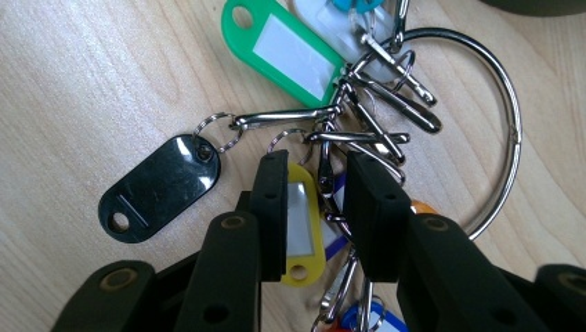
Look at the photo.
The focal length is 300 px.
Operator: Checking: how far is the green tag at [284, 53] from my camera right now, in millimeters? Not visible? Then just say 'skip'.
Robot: 100 millimeters.
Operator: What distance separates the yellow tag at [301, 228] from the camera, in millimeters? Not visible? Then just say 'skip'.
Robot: 95 millimeters.
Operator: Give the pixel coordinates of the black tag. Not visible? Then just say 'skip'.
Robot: [161, 187]
